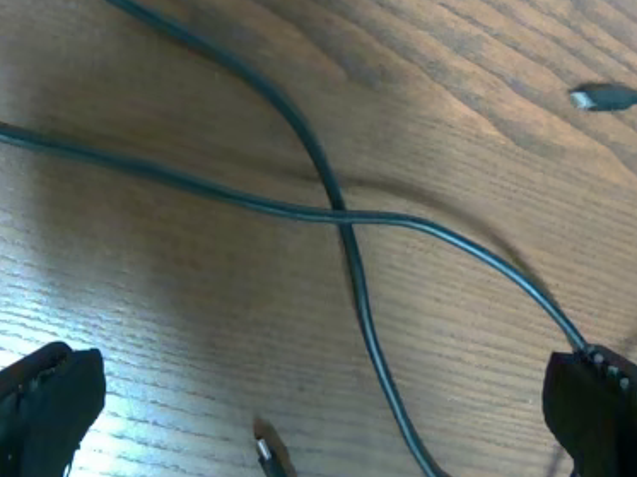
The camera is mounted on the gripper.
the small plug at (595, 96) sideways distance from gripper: 12 cm right
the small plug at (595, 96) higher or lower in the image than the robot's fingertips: higher
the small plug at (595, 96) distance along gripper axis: 17 cm
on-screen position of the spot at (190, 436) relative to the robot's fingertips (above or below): below
